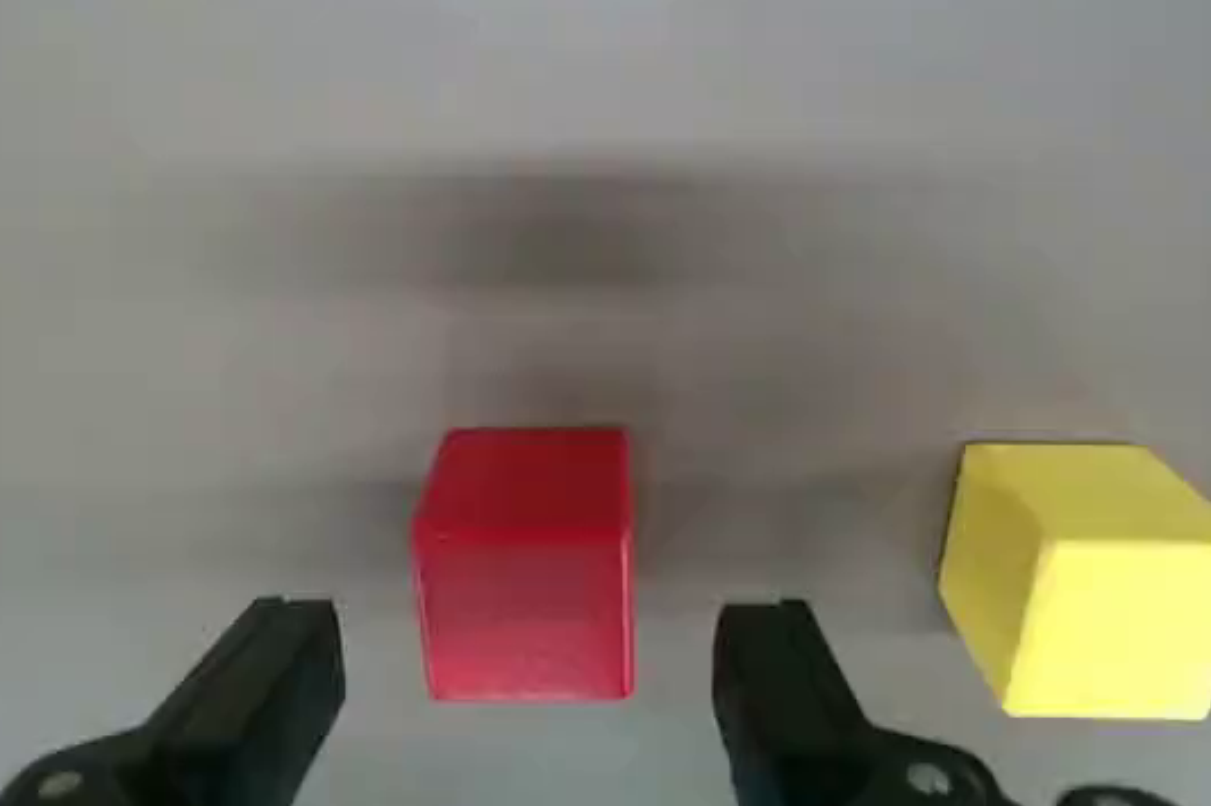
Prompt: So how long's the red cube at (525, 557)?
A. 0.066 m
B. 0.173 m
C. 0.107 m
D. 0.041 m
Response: A

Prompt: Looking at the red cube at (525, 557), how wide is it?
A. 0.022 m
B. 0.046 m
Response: B

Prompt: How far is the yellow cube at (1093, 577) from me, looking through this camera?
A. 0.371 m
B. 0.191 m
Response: B

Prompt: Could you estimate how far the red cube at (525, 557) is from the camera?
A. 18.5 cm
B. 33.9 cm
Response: A

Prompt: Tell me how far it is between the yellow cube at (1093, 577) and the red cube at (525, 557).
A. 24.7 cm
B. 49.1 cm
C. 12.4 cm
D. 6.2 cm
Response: C

